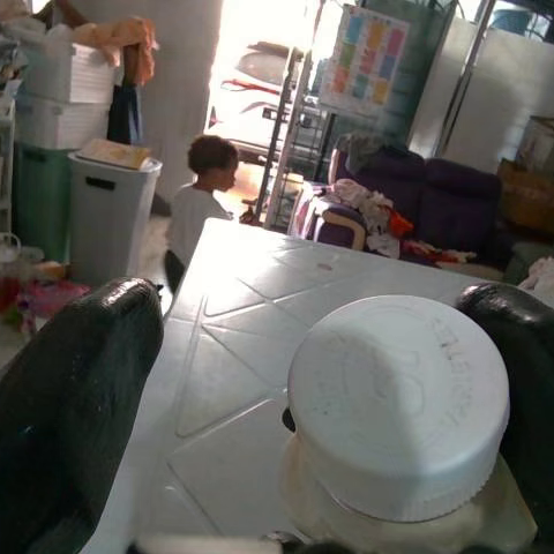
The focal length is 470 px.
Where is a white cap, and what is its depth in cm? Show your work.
Pixel: (399, 387)
Endpoints: (398, 296), (398, 521)
Span in pixels = 521 − 296 = 225 px
Actual span ≈ 3.5 cm
Depth = focal length × actual span / span in pixels = 470 × 3.5 / 225 = 7.3 cm
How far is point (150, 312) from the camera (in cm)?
8.3
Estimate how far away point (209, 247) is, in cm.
65.1
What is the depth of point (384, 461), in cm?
6.4
